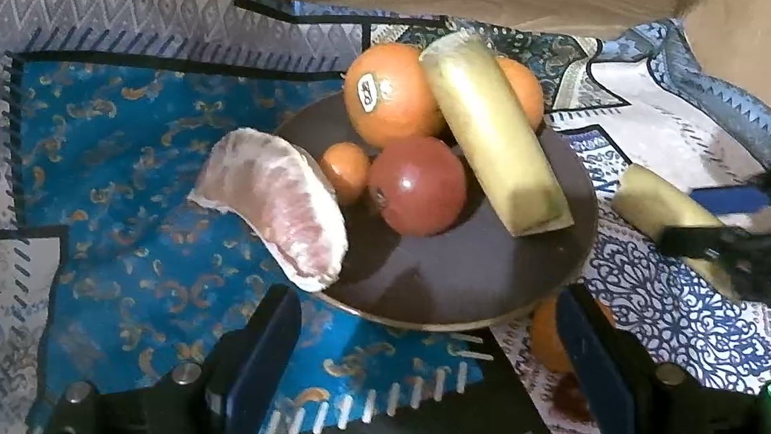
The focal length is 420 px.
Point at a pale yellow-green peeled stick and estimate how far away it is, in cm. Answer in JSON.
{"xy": [483, 112], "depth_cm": 20.1}
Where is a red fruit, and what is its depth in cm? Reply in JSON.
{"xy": [415, 180], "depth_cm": 19.1}
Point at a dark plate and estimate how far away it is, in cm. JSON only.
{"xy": [464, 277], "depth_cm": 19.5}
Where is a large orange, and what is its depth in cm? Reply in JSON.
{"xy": [389, 100], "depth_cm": 21.8}
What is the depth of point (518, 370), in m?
0.165
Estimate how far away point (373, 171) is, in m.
0.201
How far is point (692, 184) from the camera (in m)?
0.277
